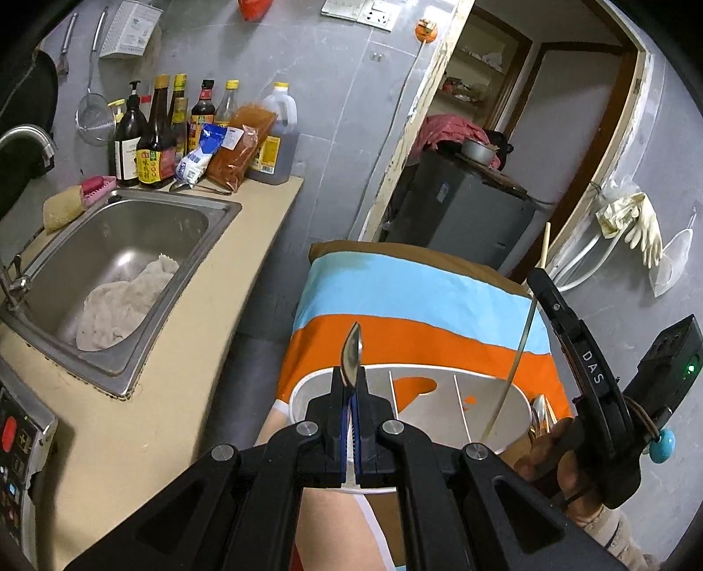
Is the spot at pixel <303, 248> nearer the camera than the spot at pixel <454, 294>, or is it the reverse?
the spot at pixel <454, 294>
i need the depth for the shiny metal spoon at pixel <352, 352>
12.3 cm
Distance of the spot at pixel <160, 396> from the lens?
21.2 cm
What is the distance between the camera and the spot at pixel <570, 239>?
73.1 cm
